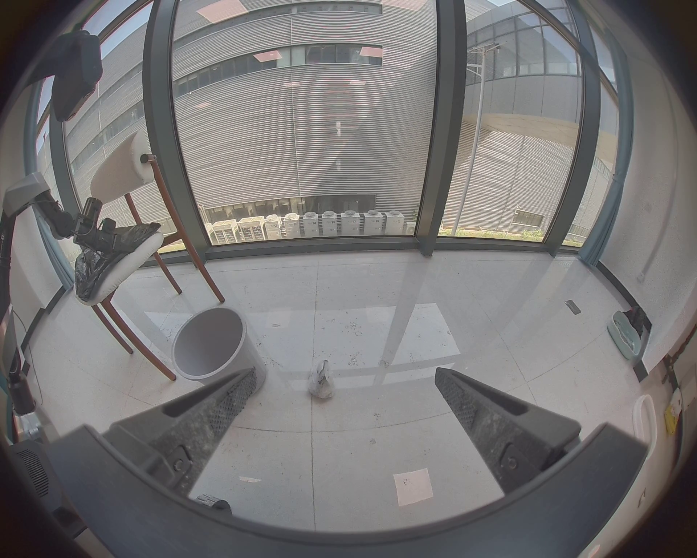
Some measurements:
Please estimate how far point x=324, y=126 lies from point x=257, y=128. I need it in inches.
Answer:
12.6 in
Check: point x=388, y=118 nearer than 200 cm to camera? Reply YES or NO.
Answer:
YES
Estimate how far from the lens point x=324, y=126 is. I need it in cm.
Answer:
71.1 cm
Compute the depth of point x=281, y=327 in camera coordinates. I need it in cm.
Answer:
72.0 cm
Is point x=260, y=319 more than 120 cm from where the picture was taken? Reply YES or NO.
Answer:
NO
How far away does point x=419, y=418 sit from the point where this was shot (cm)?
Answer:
44.7 cm
